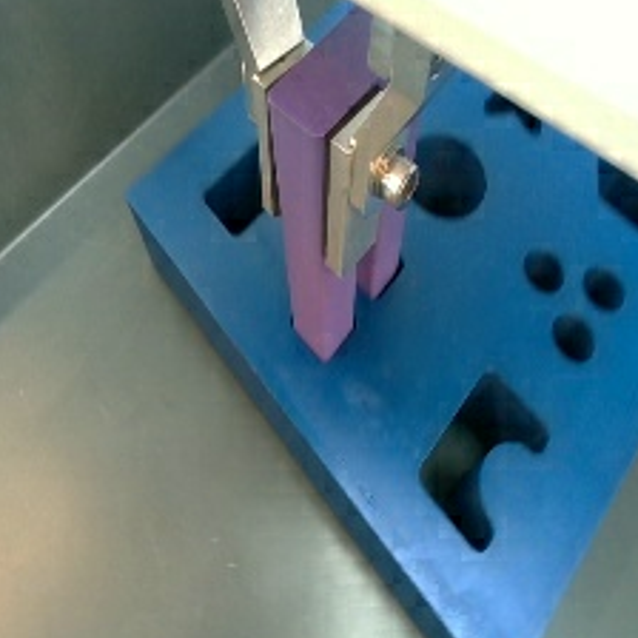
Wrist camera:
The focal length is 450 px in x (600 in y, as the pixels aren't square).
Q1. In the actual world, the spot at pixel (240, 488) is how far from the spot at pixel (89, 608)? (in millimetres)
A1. 81

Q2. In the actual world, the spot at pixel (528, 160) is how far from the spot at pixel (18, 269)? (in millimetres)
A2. 301

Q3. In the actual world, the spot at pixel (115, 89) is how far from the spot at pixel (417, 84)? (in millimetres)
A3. 253

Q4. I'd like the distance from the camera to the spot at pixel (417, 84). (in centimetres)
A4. 9.8

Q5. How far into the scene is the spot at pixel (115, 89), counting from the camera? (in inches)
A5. 11.2

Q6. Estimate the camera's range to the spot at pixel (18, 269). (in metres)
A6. 0.265

